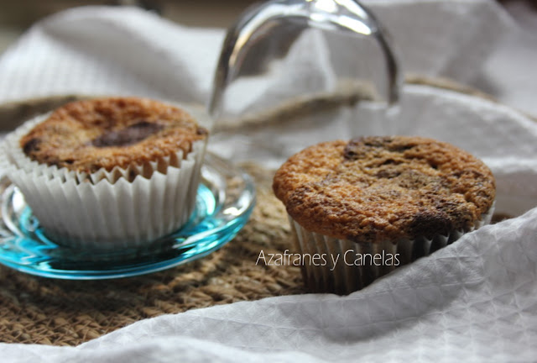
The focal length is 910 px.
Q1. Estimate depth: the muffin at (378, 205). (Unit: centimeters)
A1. It's roughly 28.2 centimeters from the lens.

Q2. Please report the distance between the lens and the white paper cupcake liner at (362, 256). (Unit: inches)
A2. I'd say 11.2 inches.

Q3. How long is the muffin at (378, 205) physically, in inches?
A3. Around 2.6 inches, longest side.

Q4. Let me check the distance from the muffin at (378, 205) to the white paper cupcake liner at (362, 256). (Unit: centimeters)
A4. They're about 1.7 centimeters apart.

